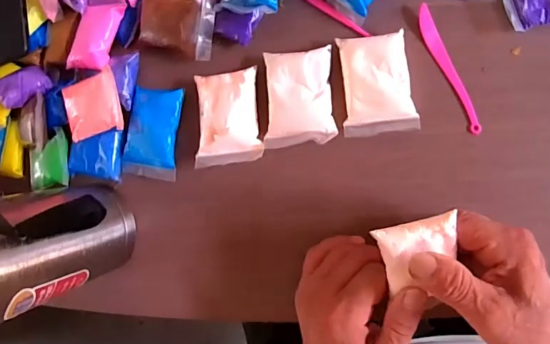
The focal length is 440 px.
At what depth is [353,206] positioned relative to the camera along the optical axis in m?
0.323

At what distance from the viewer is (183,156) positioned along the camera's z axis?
34.9 cm

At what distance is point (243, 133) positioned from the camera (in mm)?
328

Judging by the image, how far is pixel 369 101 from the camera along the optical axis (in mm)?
304

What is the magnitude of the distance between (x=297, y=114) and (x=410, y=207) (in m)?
0.108

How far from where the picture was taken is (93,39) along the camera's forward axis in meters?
0.342

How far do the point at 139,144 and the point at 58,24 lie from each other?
0.149m

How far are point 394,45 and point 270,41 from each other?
97 millimetres

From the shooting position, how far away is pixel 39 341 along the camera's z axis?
1.317 metres

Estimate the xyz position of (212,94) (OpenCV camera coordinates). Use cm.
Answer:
(-5.0, -6.0, 33.6)

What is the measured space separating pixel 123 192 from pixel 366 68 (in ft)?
0.752

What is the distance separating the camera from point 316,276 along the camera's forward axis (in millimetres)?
303

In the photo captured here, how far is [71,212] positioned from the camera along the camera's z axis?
11.37 inches

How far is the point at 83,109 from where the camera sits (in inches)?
13.51

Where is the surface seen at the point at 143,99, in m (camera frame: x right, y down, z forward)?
(-0.110, -0.060, 0.349)

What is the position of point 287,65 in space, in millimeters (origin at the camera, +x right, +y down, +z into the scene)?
(8, -77, 314)

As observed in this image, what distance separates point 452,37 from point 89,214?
300 millimetres
